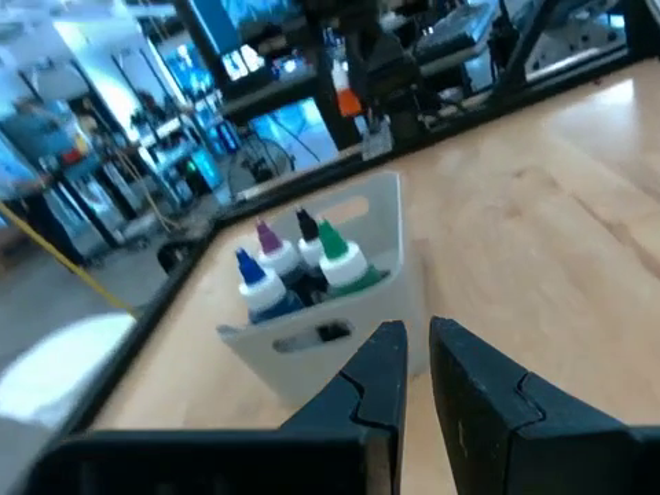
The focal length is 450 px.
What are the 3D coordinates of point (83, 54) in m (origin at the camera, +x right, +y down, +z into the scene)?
(-2.381, -1.875, 4.562)

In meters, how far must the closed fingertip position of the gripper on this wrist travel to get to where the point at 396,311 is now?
0.166

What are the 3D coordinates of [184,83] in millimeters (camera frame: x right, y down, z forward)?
(-1434, -1640, 4610)

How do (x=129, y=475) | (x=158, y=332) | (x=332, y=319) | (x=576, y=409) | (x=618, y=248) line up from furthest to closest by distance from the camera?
(x=158, y=332) → (x=618, y=248) → (x=332, y=319) → (x=576, y=409) → (x=129, y=475)

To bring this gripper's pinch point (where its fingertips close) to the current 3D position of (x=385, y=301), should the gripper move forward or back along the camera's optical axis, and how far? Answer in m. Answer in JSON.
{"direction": "forward", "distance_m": 0.157}

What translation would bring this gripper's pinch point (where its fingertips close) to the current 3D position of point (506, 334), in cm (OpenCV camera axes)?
(10.0, 3.9, 18.5)

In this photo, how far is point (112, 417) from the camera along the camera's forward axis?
0.438 meters

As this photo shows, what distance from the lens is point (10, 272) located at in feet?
19.024

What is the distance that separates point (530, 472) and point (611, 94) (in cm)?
65.0

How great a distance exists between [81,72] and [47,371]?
13.970ft

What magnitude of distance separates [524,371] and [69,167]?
4602mm

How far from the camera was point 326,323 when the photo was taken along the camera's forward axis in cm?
28.3

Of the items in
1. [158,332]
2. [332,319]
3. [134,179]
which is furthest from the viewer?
[134,179]

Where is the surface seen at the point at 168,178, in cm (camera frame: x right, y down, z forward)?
(-158.4, -68.5, 458.3)

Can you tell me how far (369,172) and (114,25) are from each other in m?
4.947

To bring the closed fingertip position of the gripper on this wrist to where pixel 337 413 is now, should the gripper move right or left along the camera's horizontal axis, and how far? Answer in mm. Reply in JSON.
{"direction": "left", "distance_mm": 19}

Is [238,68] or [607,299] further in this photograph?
[238,68]

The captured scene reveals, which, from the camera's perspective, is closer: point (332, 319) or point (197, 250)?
point (332, 319)

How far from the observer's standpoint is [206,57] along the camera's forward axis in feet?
3.975

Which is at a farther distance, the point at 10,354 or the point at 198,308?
the point at 10,354

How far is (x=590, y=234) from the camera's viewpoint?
1.110 ft

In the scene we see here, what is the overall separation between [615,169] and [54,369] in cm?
132.0

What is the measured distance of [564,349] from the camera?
0.851ft

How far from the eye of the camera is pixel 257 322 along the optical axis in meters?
0.295

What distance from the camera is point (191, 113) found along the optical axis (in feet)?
15.207

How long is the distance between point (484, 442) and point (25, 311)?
486.9cm

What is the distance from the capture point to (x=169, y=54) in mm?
4525
